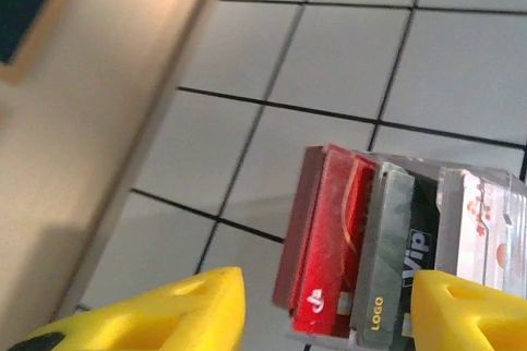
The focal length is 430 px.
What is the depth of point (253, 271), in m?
0.302
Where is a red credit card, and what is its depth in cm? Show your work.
Location: (321, 295)
Edge pixels: (317, 334), (346, 150)
Apparent span = sqrt((346 - 317)**2 + (334 - 150)**2) = 186 px
Real span ~ 9.3 cm
Distance = focal length * real span / apparent span = 430 * 9.3 / 186 = 21.5 cm
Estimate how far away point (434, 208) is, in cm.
23.5
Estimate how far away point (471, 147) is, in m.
0.280
